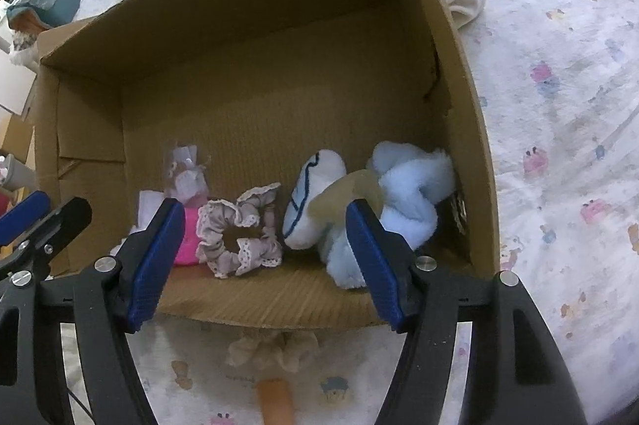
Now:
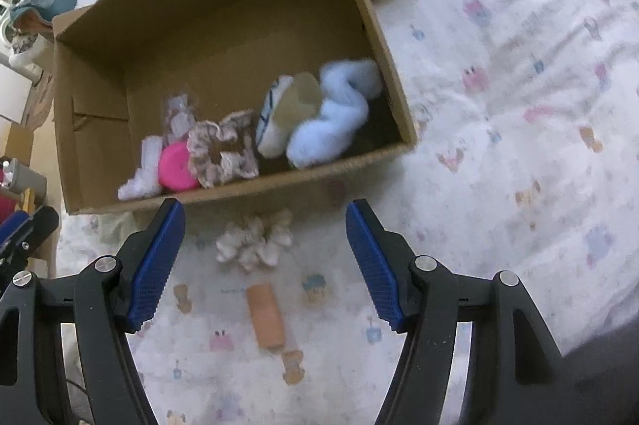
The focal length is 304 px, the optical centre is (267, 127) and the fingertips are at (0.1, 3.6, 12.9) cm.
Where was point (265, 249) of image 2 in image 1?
[284, 354]
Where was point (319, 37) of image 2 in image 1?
[368, 96]
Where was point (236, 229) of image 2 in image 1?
[252, 332]
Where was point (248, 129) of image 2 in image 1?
[271, 206]
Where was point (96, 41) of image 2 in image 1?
[92, 61]
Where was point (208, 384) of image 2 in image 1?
out of view
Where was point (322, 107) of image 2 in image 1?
[383, 215]
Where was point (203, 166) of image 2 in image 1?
[215, 254]
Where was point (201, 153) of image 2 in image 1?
[214, 239]
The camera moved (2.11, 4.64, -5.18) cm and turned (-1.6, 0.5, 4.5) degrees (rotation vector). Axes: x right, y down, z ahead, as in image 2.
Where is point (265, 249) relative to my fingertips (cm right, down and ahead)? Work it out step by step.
In image 1: (284, 354)
Lens distortion: too large to triangulate
Estimated depth ≈ 20.0 cm
Right of the camera ≈ -0.2 cm
Down from the camera ≈ 8.5 cm
Offset = (right, down, depth) - fingertips = (-0.2, 8.5, 20.0) - (0.1, 3.6, 12.9) = (-0.3, 4.9, 7.1) cm
Between the fingers? no
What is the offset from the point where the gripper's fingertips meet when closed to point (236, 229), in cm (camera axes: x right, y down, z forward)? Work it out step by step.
In image 1: (252, 332)
Lens distortion: too large to triangulate
Estimated depth ≈ 20.8 cm
Right of the camera ≈ -2.2 cm
Down from the camera ≈ 7.3 cm
Offset = (right, down, depth) - fingertips = (-2.2, 7.3, 20.8) - (0.1, 3.6, 12.9) = (-2.3, 3.7, 7.9) cm
Between the fingers? no
